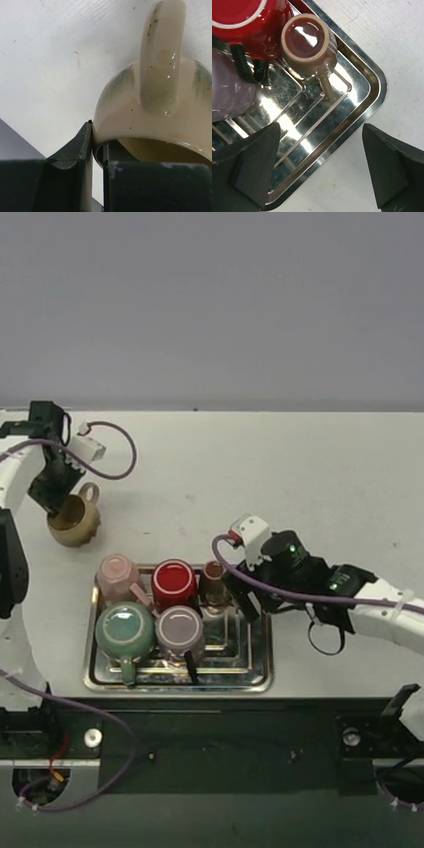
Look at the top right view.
[request] Does aligning the hand with the red mug located at (237, 17) involve moving right?
[reply] Nope.
[request] With 50 mm more along my pointing direction, would I still be short of the metal tray located at (369, 101)?
[reply] Yep.
[request] Please say whether the metal tray located at (369, 101) lies to the right of the robot's hand.
[reply] Yep.
